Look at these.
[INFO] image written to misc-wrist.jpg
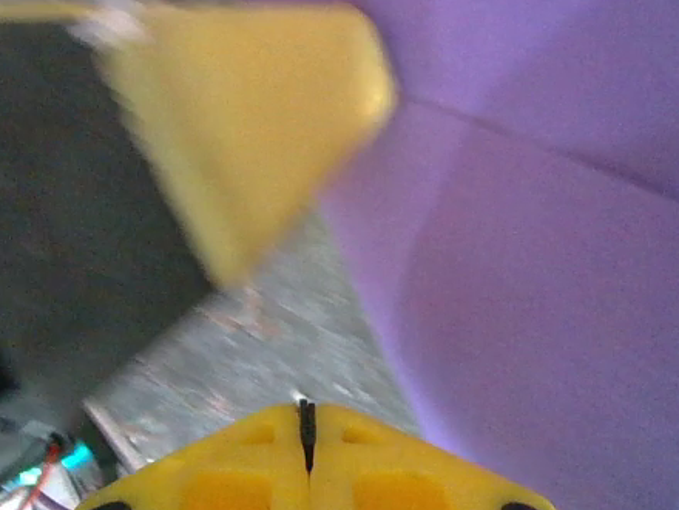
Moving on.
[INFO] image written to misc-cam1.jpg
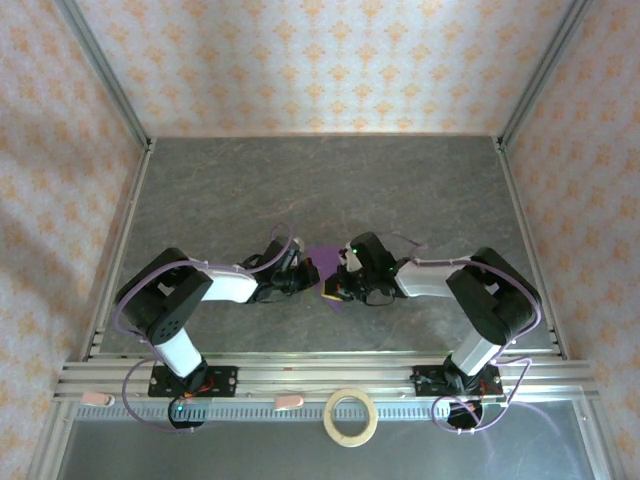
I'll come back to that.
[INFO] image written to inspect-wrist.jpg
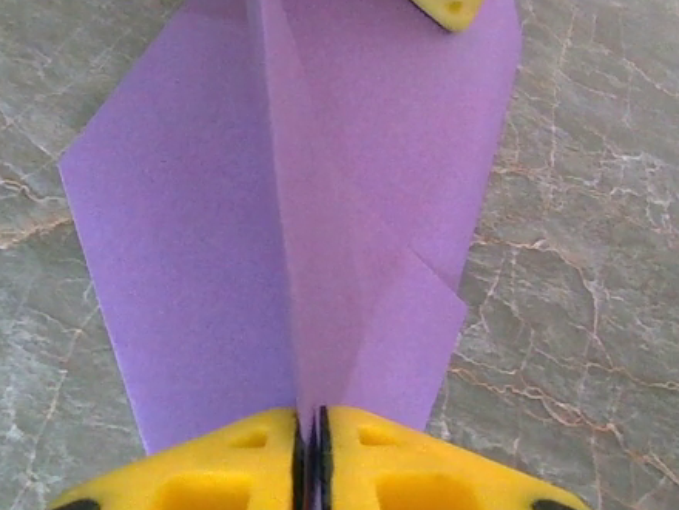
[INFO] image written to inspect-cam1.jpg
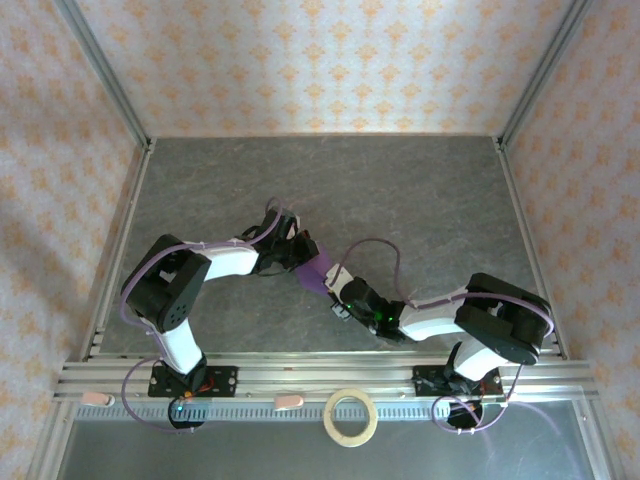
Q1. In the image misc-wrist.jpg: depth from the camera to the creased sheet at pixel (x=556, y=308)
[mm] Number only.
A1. 83

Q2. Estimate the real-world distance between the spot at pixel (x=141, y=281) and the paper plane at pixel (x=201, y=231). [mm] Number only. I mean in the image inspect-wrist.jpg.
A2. 17

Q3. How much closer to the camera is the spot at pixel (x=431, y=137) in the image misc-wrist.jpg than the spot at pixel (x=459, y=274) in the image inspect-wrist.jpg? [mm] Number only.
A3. 54

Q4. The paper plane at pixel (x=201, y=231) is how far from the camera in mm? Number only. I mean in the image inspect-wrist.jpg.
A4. 131

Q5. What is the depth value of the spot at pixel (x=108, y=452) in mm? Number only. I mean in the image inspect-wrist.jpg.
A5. 114

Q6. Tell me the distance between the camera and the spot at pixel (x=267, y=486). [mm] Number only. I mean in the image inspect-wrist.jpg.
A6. 70

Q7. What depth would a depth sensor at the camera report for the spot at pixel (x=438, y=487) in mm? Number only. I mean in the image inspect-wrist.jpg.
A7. 74

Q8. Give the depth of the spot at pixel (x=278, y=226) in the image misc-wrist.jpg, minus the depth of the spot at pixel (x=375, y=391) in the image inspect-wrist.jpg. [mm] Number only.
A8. -42

